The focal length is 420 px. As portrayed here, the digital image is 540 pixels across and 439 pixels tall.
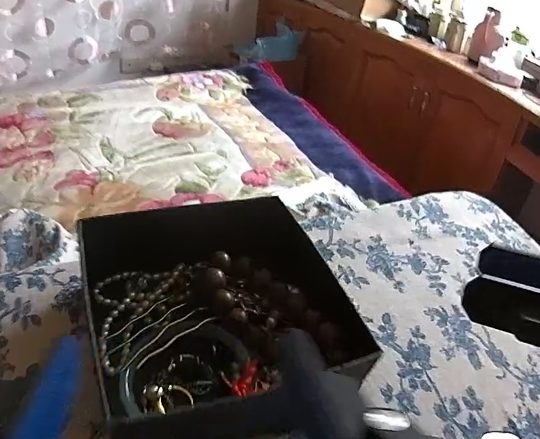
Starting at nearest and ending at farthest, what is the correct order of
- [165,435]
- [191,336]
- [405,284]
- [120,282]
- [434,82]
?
[165,435]
[191,336]
[120,282]
[405,284]
[434,82]

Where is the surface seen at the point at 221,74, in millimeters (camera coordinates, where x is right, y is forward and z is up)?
(-153, 1401, 508)

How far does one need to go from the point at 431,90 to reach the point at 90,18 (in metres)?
1.49

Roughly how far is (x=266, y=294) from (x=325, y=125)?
1.04 metres

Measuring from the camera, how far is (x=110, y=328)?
0.23 meters

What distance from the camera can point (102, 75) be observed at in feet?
6.08

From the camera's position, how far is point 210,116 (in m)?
1.15

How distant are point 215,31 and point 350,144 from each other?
1.23 m

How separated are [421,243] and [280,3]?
1922 millimetres

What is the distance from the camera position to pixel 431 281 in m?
0.32

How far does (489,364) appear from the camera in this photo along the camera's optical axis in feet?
0.86

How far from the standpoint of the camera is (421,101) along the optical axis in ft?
4.68

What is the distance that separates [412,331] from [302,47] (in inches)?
71.31

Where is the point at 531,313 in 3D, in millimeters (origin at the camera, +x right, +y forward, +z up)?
(94, 125, -31)

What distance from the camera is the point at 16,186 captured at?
2.458ft

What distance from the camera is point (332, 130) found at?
1195mm

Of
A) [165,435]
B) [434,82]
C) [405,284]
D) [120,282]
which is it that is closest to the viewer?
[165,435]

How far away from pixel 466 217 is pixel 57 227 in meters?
0.54

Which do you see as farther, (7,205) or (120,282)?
(7,205)

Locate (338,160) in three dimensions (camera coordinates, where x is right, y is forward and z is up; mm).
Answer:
(178, 1057, 149)

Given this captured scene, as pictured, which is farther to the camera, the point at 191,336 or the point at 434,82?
the point at 434,82

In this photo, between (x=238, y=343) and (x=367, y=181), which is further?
(x=367, y=181)

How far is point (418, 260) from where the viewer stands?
33.7 centimetres
